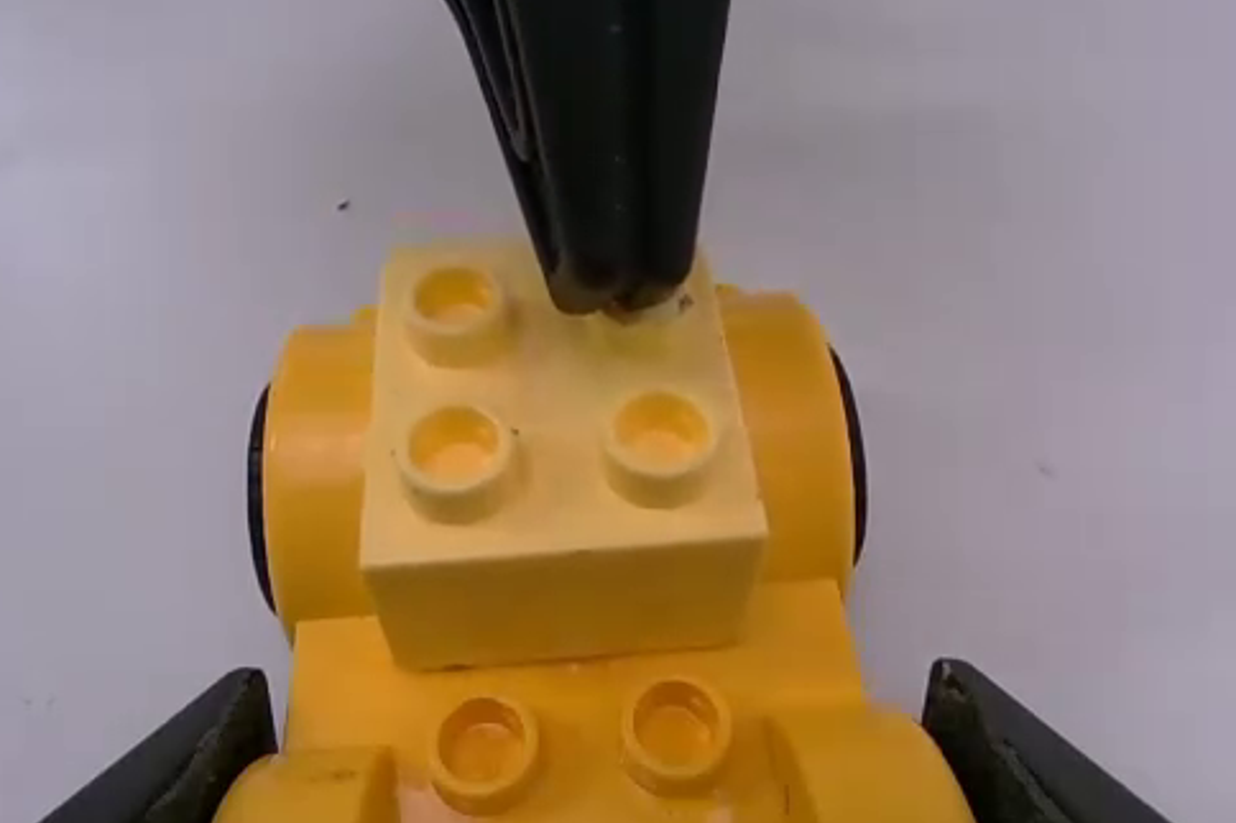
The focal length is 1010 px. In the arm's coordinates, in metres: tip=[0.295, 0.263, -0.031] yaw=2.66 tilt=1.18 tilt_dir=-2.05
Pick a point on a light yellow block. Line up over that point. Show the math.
Light yellow block: pixel (557, 499)
Going straight down, the gripper lands at: (605, 724)
Gap right in the image ≈ -0.003 m
Gap up in the image ≈ 0.008 m
Image right, in the arm's axes = (cos(yaw), sin(yaw)) = (cos(2.66), sin(2.66)) = (-0.886, 0.463)
Image up, in the arm's axes = (-sin(yaw), cos(yaw)) = (-0.463, -0.886)
Move = gap right × image right + gap up × image up = -0.003 × (-0.886, 0.463) + 0.008 × (-0.463, -0.886) = (-0.001, -0.008) m
Goal = tip + move = (0.295, 0.263) + (-0.001, -0.008) = (0.294, 0.255) m
Length of the move = √((-0.001)² + (-0.008)²) = 0.008 m
Lined up to begin with (within 0.02 m)? 0.008 < 0.02, so yes
